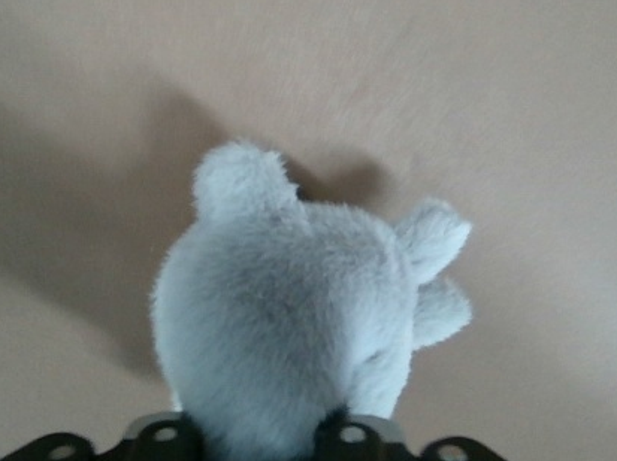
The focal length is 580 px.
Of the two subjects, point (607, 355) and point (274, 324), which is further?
point (607, 355)

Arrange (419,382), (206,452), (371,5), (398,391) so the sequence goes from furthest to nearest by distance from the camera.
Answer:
(419,382)
(371,5)
(398,391)
(206,452)

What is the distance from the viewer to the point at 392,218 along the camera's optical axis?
0.205 m

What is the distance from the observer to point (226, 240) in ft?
0.451

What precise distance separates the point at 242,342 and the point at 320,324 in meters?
0.018

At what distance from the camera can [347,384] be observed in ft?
0.438

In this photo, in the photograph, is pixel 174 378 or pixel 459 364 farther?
pixel 459 364

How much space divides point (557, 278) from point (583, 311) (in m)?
0.024

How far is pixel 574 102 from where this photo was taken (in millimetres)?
206

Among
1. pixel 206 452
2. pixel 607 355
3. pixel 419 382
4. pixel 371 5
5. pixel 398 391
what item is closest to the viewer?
pixel 206 452

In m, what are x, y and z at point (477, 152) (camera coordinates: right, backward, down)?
(0.060, -0.203, -0.028)

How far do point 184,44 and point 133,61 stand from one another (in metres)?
0.015

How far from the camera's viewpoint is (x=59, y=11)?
15.2 cm

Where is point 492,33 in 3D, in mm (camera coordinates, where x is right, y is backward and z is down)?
(61, -187, -65)

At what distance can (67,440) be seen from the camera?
11.9 cm

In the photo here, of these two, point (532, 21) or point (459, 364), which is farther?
point (459, 364)

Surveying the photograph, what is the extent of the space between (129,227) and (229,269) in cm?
6.2

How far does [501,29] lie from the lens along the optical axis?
0.188 m

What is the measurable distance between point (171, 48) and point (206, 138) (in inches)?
1.12

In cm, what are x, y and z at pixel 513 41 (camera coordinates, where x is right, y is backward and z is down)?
(6.9, -19.0, -6.4)

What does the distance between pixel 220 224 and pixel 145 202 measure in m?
0.048

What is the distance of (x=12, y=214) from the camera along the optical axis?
170 millimetres

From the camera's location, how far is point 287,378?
0.125 metres
